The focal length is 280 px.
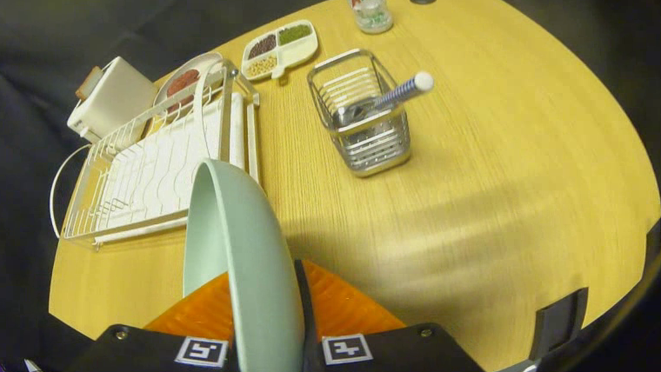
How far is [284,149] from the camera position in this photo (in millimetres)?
364

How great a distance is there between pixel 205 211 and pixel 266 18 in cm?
71.0

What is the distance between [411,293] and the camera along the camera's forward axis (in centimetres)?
22.5

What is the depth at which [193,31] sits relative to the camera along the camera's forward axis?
2.031 ft

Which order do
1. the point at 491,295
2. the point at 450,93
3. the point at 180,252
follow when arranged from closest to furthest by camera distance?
the point at 491,295 < the point at 450,93 < the point at 180,252

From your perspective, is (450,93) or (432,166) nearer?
(432,166)

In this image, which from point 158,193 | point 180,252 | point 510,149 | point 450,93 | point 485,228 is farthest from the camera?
point 158,193

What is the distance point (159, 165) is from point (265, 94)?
0.784ft

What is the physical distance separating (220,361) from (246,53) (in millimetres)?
596

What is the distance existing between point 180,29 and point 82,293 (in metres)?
0.81

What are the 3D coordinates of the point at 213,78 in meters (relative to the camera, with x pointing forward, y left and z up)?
(0.385, 0.178, 0.190)

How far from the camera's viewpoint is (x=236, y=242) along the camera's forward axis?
94mm

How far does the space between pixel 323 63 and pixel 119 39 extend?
2.426ft

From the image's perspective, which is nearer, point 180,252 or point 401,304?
point 401,304

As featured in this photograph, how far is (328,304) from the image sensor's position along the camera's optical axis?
0.335 ft

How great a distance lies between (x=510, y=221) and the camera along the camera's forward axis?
0.726 ft

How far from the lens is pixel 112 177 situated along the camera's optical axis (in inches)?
18.75

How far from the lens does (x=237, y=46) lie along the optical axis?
56.7 cm

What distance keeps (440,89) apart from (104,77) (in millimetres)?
640

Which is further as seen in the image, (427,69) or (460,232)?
(427,69)

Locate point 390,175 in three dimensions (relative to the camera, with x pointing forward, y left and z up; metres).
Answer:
(0.294, -0.063, 0.012)

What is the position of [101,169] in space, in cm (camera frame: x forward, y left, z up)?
(51.4, 53.4, 2.6)

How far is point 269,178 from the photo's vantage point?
0.35 meters
